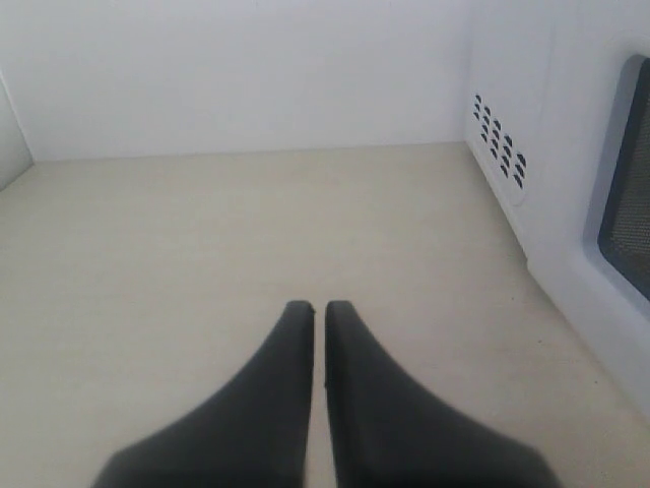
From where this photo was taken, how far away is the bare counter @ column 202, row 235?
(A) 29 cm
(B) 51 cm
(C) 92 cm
B
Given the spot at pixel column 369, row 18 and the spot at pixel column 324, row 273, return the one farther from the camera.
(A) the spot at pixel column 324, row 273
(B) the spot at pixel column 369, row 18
B
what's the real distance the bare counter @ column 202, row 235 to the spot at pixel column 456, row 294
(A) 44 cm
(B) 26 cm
B
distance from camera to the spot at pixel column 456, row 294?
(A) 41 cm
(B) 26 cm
A
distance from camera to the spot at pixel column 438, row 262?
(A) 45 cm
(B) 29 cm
A
